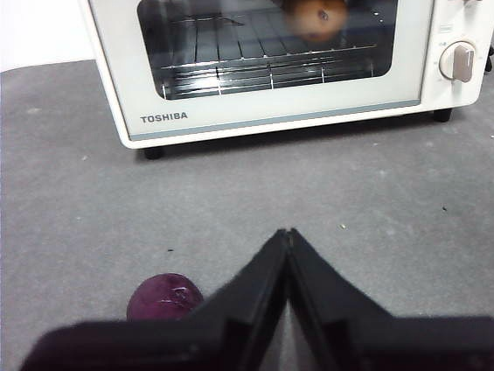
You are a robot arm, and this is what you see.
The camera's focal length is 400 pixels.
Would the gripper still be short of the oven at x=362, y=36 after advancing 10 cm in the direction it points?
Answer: Yes
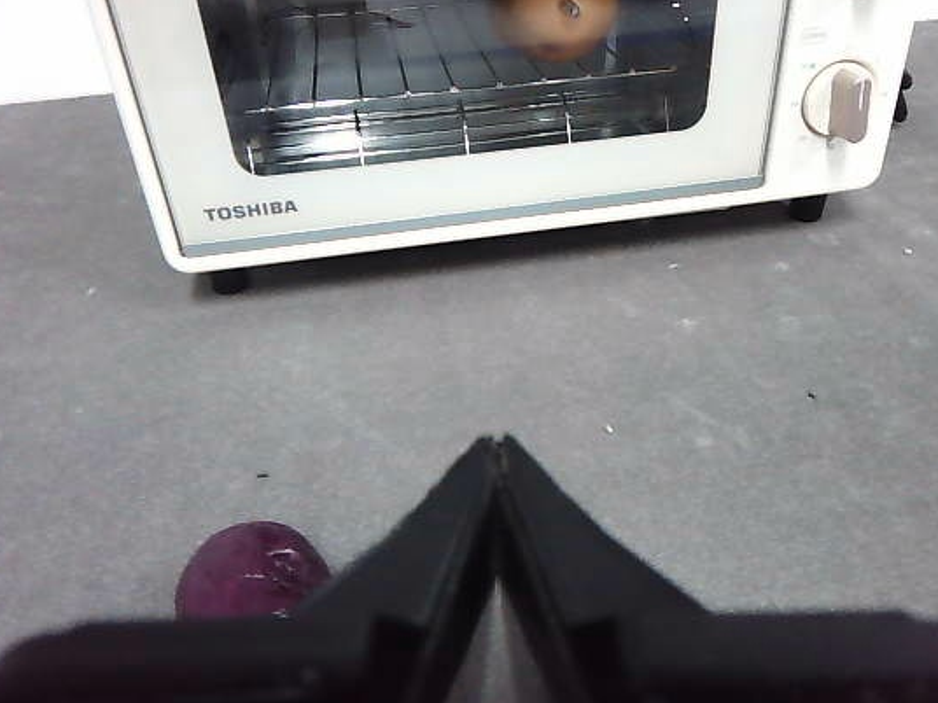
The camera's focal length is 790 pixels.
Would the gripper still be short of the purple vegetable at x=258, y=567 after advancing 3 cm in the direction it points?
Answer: Yes
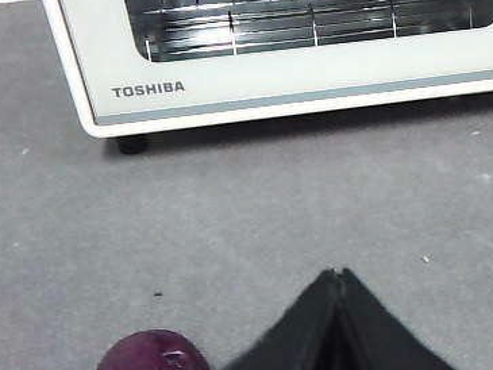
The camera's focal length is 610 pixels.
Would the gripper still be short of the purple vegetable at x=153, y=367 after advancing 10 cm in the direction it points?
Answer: No
